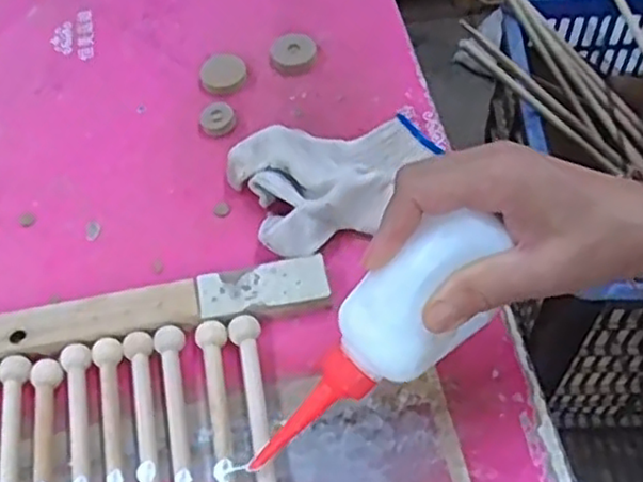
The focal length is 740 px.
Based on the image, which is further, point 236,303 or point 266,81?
point 266,81

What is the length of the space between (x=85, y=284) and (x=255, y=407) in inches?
5.83

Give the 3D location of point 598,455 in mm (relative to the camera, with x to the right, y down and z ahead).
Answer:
(382, 296, 1029)

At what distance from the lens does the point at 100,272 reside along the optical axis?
19.52 inches

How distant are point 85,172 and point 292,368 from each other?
0.221 m

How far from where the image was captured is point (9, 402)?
439 millimetres

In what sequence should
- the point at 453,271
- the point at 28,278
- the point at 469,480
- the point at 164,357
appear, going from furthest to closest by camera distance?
the point at 28,278
the point at 164,357
the point at 469,480
the point at 453,271

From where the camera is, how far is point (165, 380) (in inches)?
17.41

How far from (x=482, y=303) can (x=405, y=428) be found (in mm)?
107

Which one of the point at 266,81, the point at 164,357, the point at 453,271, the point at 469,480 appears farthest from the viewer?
the point at 266,81

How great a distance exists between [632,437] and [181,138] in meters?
0.801

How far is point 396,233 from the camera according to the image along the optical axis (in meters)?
0.368

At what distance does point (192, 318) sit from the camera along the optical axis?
17.96 inches

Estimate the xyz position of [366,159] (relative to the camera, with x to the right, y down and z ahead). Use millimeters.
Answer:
(31, -56, 512)

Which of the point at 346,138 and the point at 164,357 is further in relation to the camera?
the point at 346,138

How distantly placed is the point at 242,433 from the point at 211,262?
0.391 ft

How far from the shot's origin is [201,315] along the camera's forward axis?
1.499 ft

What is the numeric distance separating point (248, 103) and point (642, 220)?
30.8cm

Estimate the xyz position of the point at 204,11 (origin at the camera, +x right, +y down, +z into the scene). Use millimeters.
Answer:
(-98, -192, 619)

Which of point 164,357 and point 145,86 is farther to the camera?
point 145,86

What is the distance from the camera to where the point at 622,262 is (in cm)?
34.6

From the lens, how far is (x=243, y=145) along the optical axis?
0.510 m

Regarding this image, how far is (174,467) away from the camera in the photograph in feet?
1.359
